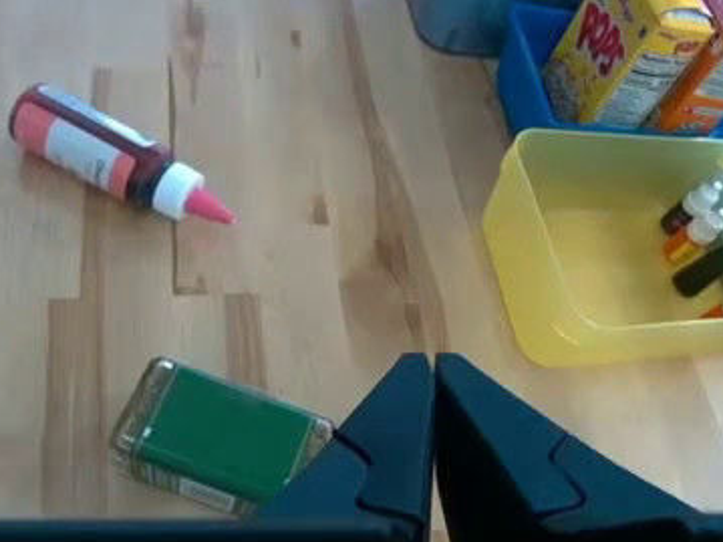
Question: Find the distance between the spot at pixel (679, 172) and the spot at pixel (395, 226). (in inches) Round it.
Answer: 8in

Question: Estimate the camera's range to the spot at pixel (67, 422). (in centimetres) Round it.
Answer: 29cm

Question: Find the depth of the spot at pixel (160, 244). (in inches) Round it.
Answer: 14in

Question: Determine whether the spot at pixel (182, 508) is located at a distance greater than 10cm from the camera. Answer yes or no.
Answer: Yes

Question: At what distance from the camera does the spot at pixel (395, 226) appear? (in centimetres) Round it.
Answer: 39cm

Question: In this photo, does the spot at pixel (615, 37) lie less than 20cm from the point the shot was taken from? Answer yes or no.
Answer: No

